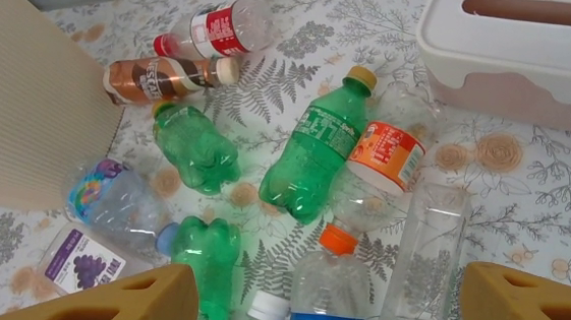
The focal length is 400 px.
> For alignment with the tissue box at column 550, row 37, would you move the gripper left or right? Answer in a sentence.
To reach the tissue box at column 550, row 37, the hand has to go right.
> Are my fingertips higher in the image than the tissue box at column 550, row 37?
No.
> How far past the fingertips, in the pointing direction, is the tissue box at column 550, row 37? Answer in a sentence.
In the pointing direction, the distance still to close between the jaws and the tissue box at column 550, row 37 is 234 mm.
